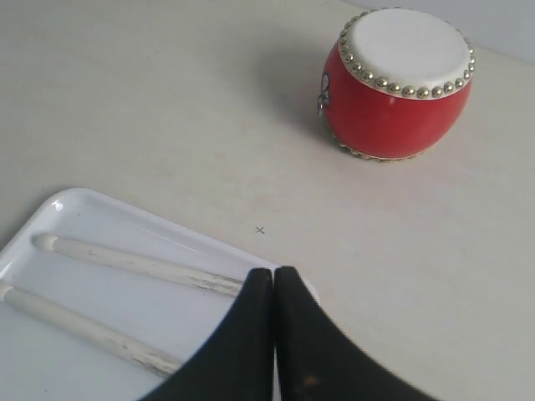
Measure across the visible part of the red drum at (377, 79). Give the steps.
True size ≈ 13.1 cm
Edge pixels: (326, 63), (463, 108)
Size in the image = √((463 - 326)² + (108 - 63)²) = 144 px
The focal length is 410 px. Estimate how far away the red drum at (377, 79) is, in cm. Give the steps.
Distance = focal length · true size / size in the image = 410 · 13.1 / 144 = 37.3 cm
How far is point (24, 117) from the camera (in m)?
0.441
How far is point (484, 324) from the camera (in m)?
0.336
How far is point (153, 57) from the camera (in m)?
0.503
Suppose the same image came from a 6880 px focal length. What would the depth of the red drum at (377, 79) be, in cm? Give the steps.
Distance = focal length · true size / size in the image = 6880 · 13.1 / 144 = 625.9 cm
